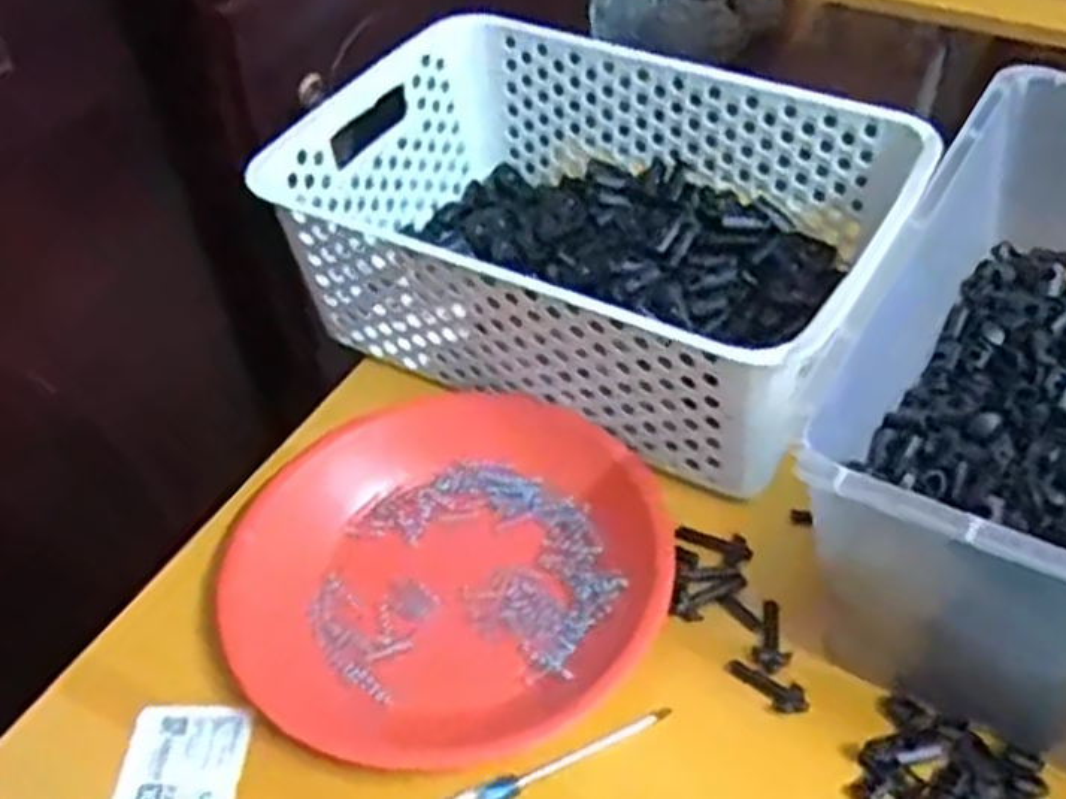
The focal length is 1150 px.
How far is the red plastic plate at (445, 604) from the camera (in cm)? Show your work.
Edge pixels: (215, 582), (673, 582)
Actual size ≈ 21.0 cm
Size in pixels = 673 - 215 = 458 px
Depth = focal length * actual size / size in pixels = 1150 * 21.0 / 458 = 52.7 cm
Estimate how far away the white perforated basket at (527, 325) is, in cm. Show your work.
Edge pixels: (253, 156), (823, 382)
Actual size ≈ 33.1 cm
Size in pixels = sqrt((823 - 253)^2 + (382 - 156)^2) = 613 px
Depth = focal length * actual size / size in pixels = 1150 * 33.1 / 613 = 62.1 cm
